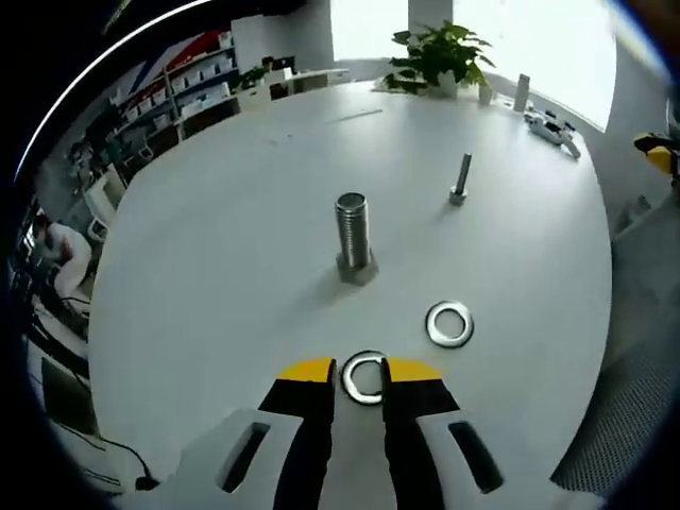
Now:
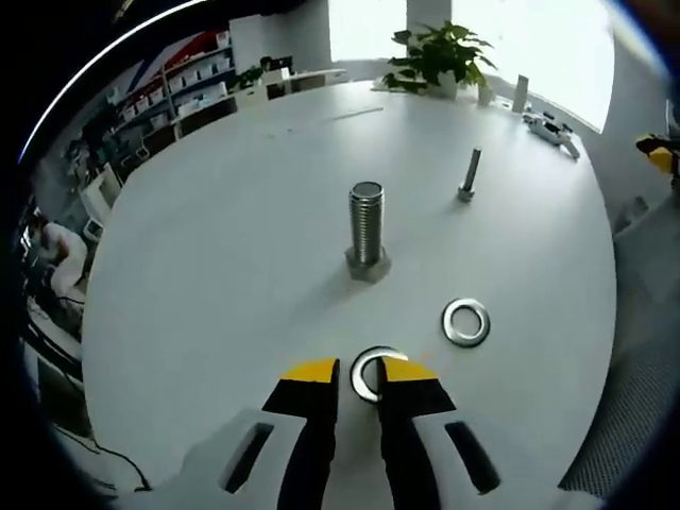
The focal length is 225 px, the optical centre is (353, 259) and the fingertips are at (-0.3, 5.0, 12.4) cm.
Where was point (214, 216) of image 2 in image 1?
[215, 221]
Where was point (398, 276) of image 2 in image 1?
[385, 280]
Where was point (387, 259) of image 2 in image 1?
[374, 264]
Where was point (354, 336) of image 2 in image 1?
[343, 338]
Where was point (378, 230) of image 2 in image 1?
[364, 237]
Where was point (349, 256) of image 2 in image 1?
[339, 261]
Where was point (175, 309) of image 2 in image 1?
[179, 313]
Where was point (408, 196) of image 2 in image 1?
[402, 199]
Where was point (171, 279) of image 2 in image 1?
[175, 284]
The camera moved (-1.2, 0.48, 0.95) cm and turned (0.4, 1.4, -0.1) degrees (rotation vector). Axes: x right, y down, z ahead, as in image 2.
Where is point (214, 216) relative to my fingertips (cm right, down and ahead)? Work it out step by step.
Match in image 1: (215, 221)
Lens distortion: too large to triangulate
Depth by eye: about 22.4 cm
Right of the camera: about -16.4 cm
Down from the camera: about -5.0 cm
Offset = (right, down, depth) - fingertips = (-16.4, -5.0, 22.4) - (-0.3, 5.0, 12.4) = (-16.1, -10.0, 10.0) cm
Is that point where the fingertips would close? no
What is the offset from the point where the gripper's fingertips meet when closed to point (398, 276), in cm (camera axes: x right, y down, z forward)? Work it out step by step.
Match in image 1: (385, 280)
Lens distortion: small
With the camera's turn undone = (385, 280) rotated by (-0.4, -1.4, 0.1) degrees = (379, 282)
Parallax in x = 379 - 398 = -19 px
Pixels from centre = 379 - 353 = 26 px
Depth = (focal length * move right - pixels from centre * move ahead) / parallax = (225 * (-1.2) - 26 * 0.95) / (-19) = (-270 - 24.7) / (-19) = -294.7 / (-19) = 15.5 cm
Right of the camera = (x - centre x) * depth / focal length = (398 - 353) * 15.5 / 225 = 3.1 cm
Down from the camera = (y - centre y) * depth / focal length = (276 - 259) * 15.5 / 225 = 1.2 cm
Offset = (right, down, depth) - fingertips = (3.1, 1.2, 15.5) - (-0.3, 5.0, 12.4) = (3.4, -3.8, 3.1) cm
Is that point where the fingertips would close? no
